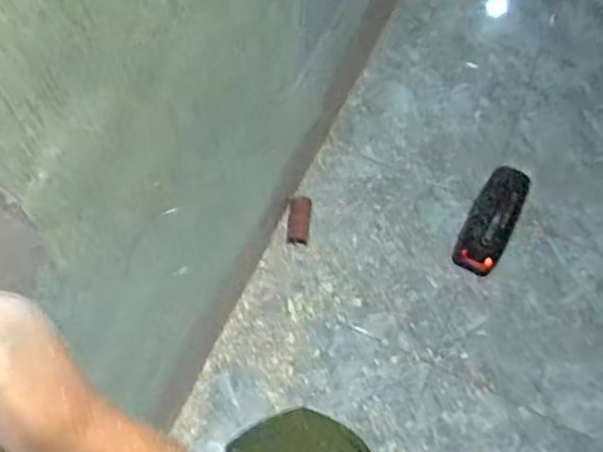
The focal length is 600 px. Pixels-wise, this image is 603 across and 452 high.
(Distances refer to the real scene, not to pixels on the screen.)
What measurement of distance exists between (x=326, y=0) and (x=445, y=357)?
72.3 cm

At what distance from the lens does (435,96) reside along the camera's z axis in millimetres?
1562

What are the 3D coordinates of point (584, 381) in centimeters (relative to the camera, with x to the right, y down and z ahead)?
(56.8, 31.3, 123.6)

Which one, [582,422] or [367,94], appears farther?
[367,94]

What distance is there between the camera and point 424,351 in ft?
4.002

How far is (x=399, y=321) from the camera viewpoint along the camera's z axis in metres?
1.240

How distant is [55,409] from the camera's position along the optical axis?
28.6 cm

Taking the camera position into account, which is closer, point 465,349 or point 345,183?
point 465,349

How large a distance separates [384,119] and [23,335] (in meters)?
1.296

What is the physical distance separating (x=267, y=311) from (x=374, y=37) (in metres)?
0.795

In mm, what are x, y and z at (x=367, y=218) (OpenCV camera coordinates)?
(148, -18, 1355)

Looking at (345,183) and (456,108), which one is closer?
(345,183)

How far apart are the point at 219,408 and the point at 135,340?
1.485 ft

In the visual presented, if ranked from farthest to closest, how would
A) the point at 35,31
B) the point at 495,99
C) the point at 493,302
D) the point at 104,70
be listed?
the point at 495,99
the point at 493,302
the point at 104,70
the point at 35,31

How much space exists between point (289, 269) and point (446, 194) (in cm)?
41.0

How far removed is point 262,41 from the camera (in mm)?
725

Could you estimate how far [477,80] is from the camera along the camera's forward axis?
5.194ft

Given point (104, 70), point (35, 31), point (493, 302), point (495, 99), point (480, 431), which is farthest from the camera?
point (495, 99)

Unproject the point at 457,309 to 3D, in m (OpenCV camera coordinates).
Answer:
(0.323, 0.174, 1.260)

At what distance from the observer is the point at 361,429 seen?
1135mm

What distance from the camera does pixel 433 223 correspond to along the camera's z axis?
1.351m

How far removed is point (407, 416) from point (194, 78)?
835mm

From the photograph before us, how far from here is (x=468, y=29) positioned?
1737 mm
